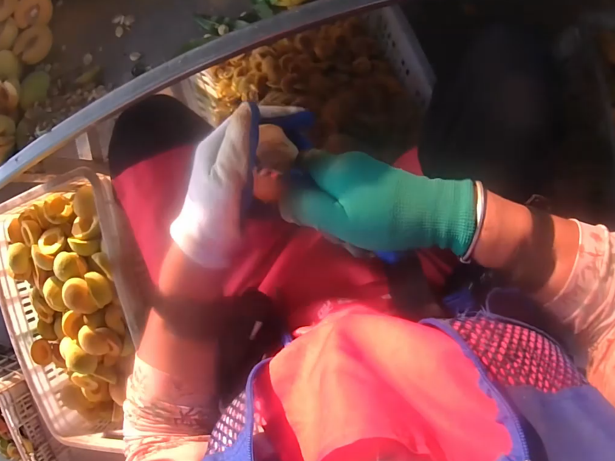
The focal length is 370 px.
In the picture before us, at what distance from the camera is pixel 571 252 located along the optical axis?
0.227 metres

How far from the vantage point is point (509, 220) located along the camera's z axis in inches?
9.39

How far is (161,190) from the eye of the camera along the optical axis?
37.1 cm

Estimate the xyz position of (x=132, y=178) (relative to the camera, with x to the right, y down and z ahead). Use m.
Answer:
(-0.188, -0.055, 0.370)

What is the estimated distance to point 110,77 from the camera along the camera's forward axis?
372 mm

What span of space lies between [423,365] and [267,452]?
106mm

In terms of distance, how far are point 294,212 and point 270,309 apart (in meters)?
0.100

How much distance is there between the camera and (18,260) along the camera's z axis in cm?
55.2

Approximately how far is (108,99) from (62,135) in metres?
0.074

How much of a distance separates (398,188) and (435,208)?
0.029 meters

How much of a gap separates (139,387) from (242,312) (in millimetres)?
122

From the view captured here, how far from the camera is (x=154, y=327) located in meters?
0.305

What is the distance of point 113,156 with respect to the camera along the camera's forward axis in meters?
0.402

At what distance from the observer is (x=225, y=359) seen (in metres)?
0.310

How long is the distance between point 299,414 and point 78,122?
356mm

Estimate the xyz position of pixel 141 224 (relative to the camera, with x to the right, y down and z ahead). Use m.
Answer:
(-0.184, -0.006, 0.386)

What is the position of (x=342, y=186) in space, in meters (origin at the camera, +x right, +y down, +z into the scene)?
(0.024, -0.030, 0.260)

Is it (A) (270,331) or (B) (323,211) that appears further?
(A) (270,331)

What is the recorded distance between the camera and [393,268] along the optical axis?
31.2 cm
